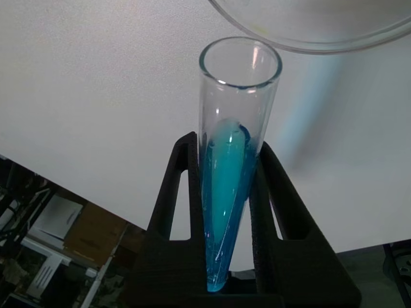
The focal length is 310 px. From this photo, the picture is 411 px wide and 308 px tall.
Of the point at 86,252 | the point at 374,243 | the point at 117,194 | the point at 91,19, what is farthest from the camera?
the point at 86,252

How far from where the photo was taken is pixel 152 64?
196 mm

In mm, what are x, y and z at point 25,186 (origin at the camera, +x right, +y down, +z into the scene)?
(-748, 136, 1266)

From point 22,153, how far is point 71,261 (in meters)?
2.593

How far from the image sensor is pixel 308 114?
0.188m

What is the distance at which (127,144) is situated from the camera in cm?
27.9

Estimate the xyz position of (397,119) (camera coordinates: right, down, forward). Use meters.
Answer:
(0.104, -0.018, 0.171)

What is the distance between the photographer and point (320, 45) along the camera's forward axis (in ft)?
0.359

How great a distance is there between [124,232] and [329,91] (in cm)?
268.2

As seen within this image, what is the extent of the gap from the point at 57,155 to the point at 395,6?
0.339 m

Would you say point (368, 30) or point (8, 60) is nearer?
point (368, 30)

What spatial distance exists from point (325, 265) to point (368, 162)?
5.98 inches

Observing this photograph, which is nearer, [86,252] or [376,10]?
[376,10]

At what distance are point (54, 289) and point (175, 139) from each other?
280.7 cm

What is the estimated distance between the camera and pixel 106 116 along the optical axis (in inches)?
10.09

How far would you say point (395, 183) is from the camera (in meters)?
0.210

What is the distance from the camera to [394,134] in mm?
179

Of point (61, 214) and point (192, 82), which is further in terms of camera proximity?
point (61, 214)

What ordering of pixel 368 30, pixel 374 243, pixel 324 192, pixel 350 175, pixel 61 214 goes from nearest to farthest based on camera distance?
1. pixel 368 30
2. pixel 350 175
3. pixel 324 192
4. pixel 374 243
5. pixel 61 214

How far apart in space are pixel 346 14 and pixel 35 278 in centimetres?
297.5

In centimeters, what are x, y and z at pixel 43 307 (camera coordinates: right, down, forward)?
(-128.7, 122.2, 241.1)

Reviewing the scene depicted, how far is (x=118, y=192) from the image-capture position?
37.2 cm

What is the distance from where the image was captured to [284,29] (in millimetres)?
113
